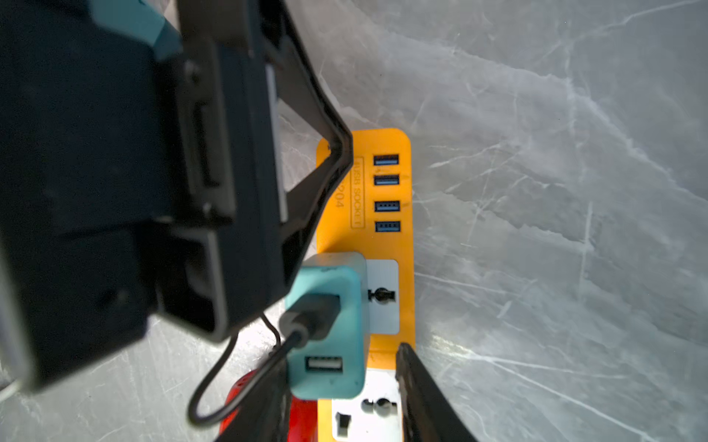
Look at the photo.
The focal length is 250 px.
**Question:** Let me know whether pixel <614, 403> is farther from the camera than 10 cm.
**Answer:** yes

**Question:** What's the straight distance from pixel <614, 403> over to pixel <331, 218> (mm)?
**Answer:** approx. 175 mm

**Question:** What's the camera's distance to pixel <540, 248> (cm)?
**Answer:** approx. 13.9 cm

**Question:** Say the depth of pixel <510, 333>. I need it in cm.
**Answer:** approx. 14.0 cm

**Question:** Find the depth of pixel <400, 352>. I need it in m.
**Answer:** approx. 0.094 m

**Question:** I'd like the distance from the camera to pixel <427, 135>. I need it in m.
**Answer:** approx. 0.151 m

